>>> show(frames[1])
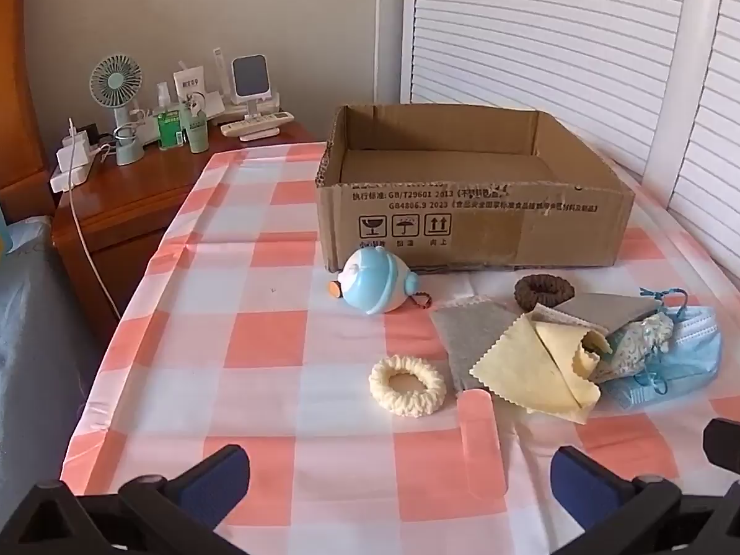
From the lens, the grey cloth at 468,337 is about 11.7 inches away.
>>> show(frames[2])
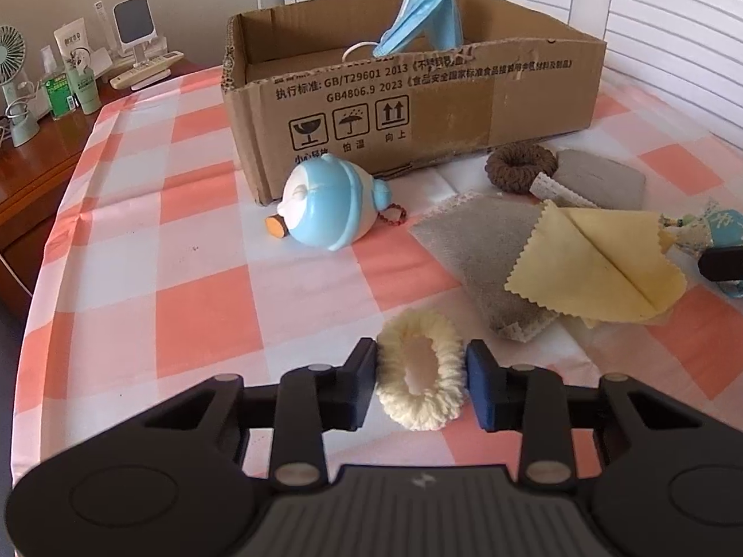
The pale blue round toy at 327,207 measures 1.8 inches across.
